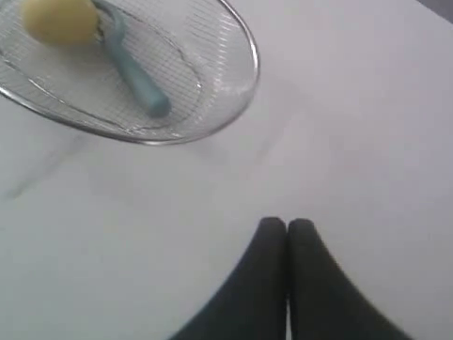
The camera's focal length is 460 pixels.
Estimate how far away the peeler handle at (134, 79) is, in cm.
42.0
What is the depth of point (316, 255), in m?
0.10
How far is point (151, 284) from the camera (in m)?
0.37
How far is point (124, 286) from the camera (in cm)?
36.1
